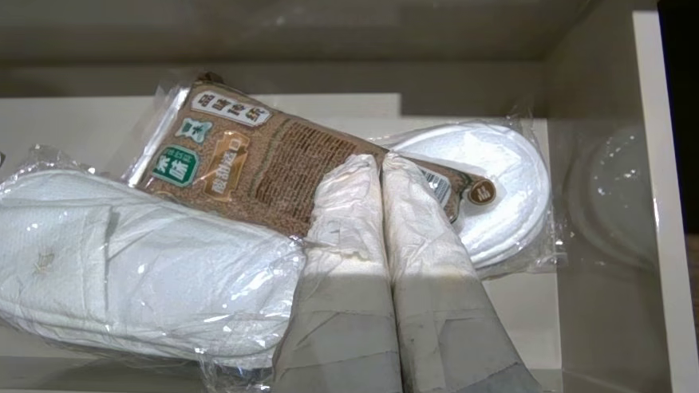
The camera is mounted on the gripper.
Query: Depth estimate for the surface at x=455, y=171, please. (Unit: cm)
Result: The surface at x=455, y=171 sits 37.2 centimeters from the camera.
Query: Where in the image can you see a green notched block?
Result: I don't see the green notched block anywhere in the frame.
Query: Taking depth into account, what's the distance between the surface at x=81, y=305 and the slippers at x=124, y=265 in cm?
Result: From the surface at x=81, y=305 to the slippers at x=124, y=265 it is 3.5 centimeters.
